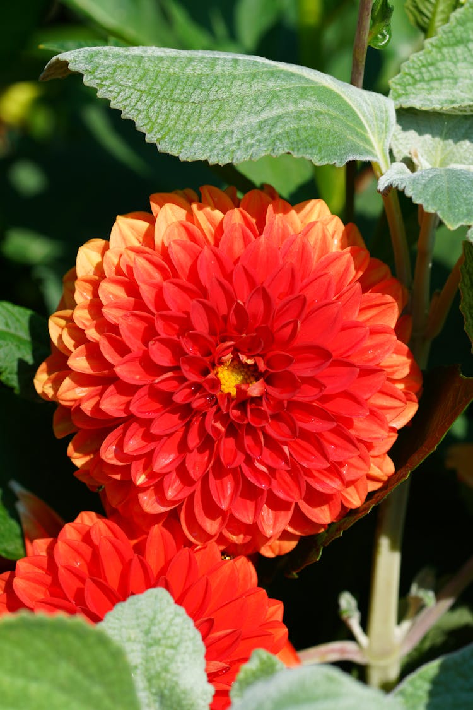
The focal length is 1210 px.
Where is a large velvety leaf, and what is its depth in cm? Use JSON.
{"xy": [234, 103], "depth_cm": 31.0}
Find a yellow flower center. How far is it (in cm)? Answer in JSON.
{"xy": [235, 375], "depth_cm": 32.4}
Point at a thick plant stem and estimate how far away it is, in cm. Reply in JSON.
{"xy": [398, 503], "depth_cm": 34.4}
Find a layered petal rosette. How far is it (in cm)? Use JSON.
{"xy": [231, 368], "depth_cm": 32.5}
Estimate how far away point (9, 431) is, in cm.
35.4
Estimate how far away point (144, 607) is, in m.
0.269
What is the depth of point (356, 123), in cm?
31.9
